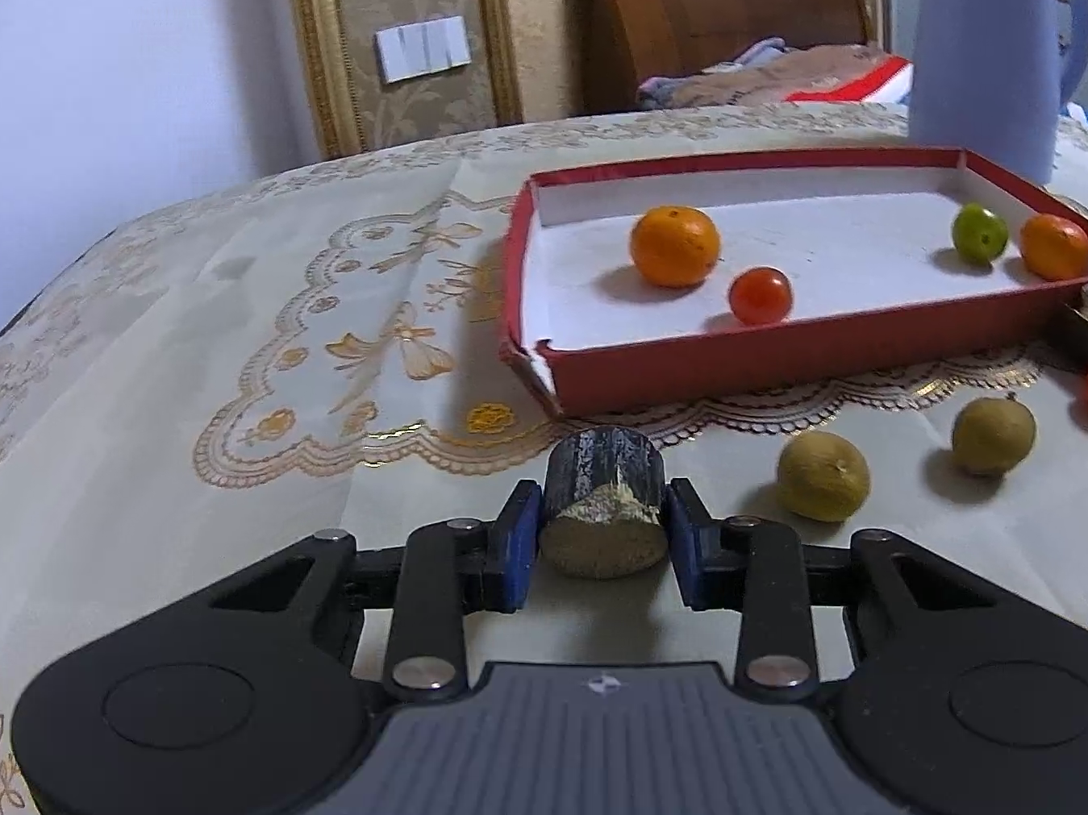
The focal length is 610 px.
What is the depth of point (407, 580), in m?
0.08
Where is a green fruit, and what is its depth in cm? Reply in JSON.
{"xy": [979, 230], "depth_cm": 27.4}
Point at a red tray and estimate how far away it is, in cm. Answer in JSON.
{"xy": [811, 349], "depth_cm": 20.5}
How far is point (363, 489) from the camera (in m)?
0.19
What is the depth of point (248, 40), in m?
0.72
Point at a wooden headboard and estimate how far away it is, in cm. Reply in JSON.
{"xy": [714, 16], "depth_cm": 137.1}
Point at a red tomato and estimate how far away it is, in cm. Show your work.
Pixel: (758, 293)
Opposite edges: (727, 296), (793, 296)
Size in pixels = 793 - 727 = 66 px
Physical size ~ 2.8 cm
Distance from the camera = focal length * physical size / size in pixels = 610 * 2.8 / 66 = 25.9 cm
